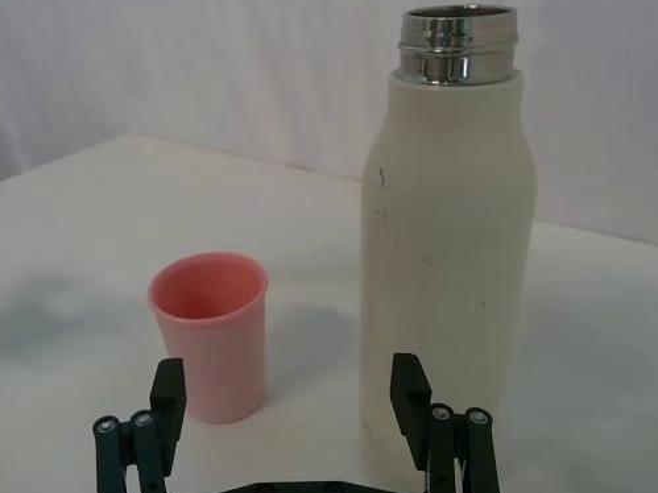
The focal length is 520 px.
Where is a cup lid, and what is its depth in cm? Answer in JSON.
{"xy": [210, 330], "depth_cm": 26.5}
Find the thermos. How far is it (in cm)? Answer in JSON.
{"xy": [446, 262], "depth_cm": 19.8}
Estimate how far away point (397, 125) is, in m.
0.196
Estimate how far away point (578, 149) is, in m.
0.443
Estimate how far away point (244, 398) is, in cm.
30.1
